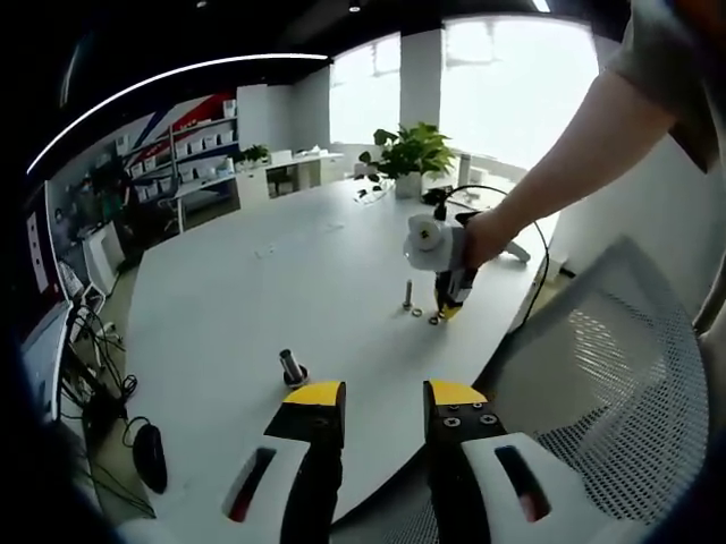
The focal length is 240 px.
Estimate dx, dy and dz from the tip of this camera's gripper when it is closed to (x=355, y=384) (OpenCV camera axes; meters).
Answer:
(-0.033, 0.100, 0.179)

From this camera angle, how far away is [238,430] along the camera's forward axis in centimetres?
22.4

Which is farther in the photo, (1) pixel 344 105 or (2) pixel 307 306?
(1) pixel 344 105

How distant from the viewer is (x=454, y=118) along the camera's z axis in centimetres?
222.8

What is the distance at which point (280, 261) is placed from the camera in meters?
0.58

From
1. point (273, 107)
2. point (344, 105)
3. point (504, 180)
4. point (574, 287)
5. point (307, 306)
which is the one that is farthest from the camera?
point (273, 107)

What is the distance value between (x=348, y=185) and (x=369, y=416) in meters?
1.25

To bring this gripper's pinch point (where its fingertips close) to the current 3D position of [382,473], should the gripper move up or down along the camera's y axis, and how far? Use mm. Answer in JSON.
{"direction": "down", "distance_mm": 170}

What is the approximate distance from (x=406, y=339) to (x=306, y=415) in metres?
0.31

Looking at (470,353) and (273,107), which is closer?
(470,353)

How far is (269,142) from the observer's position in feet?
14.91

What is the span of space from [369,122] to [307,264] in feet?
11.79

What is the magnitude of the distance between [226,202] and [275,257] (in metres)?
4.79

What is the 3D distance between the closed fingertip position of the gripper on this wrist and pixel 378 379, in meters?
0.21

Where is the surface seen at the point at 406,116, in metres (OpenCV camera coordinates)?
(0.307, -1.977, 2.501)

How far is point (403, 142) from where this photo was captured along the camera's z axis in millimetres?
934

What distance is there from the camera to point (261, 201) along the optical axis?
273.1 cm

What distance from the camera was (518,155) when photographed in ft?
6.39

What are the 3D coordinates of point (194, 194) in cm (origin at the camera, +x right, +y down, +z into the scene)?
(-407.3, -175.9, 381.3)

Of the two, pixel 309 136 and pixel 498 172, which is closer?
pixel 498 172

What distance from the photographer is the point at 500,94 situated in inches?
68.03

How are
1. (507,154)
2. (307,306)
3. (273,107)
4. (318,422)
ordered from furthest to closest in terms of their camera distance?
(273,107) → (507,154) → (307,306) → (318,422)

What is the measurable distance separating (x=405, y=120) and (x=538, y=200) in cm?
295.7

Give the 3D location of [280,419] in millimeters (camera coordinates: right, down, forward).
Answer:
(-38, 54, 72)

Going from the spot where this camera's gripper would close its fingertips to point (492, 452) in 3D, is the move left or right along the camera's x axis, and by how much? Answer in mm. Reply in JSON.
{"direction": "right", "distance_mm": 36}

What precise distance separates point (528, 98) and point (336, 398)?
2752mm

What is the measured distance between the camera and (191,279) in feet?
1.67
